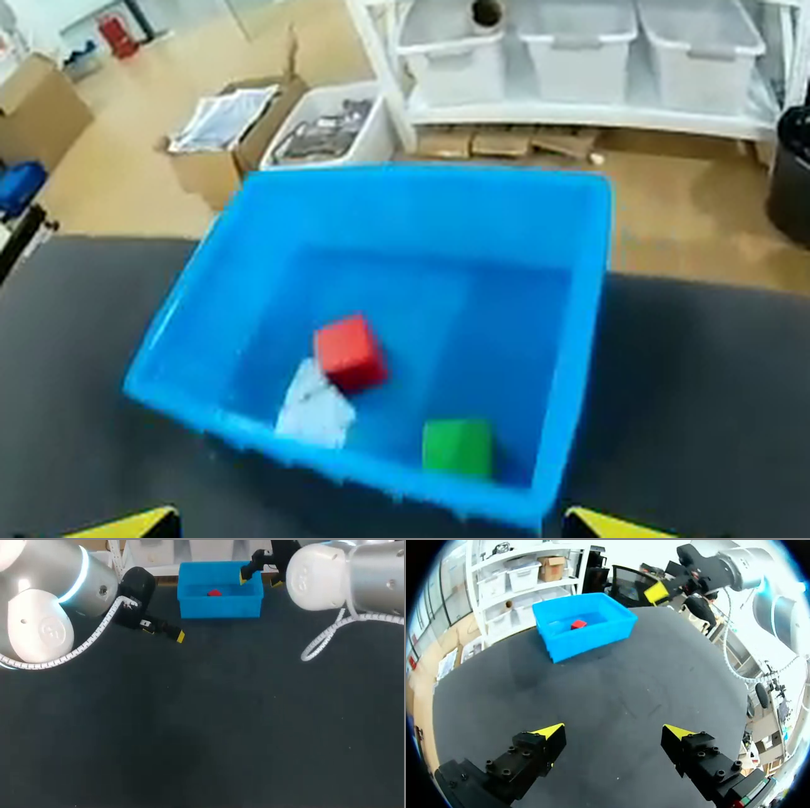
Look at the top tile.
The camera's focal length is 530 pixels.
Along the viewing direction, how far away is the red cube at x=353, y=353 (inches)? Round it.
11 inches or so.
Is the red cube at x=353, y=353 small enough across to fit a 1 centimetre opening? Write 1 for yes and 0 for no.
0
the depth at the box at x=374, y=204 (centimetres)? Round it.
31 centimetres or so.
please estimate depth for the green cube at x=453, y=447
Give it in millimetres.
Somewhere near 245 millimetres.
